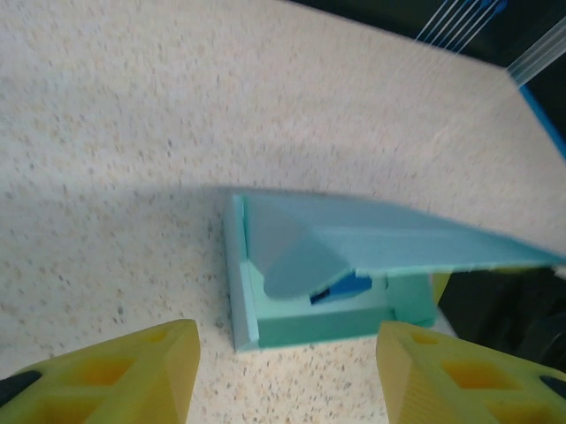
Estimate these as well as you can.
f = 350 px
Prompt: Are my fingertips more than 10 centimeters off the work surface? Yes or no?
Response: Yes.

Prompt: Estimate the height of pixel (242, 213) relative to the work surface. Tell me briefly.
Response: Its height is 4.4 centimeters.

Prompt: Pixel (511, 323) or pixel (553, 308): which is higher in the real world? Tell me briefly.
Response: It's pixel (553, 308).

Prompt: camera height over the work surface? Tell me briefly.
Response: The camera is at 24.3 centimeters.

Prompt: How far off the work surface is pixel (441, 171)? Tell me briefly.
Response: It's 0.0 centimeters up.

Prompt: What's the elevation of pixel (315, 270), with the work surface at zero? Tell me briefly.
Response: It's 12.3 centimeters up.

